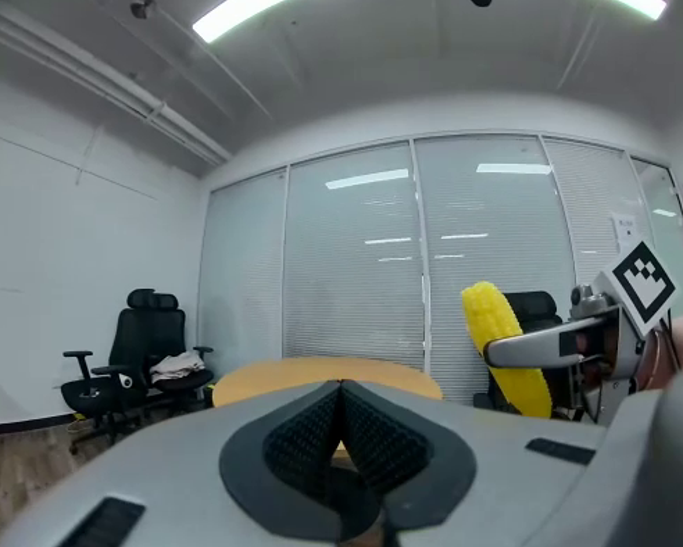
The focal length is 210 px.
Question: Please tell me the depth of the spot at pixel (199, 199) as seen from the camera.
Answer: The depth is 7.4 ft.

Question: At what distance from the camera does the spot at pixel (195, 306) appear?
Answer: I'd say 6.6 ft.

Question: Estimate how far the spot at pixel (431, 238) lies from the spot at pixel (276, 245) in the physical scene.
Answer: About 4.0 ft apart.

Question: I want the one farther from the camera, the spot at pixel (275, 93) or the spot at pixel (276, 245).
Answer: The spot at pixel (275, 93) is farther.

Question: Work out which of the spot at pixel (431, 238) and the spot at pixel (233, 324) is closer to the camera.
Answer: Going with the spot at pixel (431, 238).

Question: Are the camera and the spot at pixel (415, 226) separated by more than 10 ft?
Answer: No

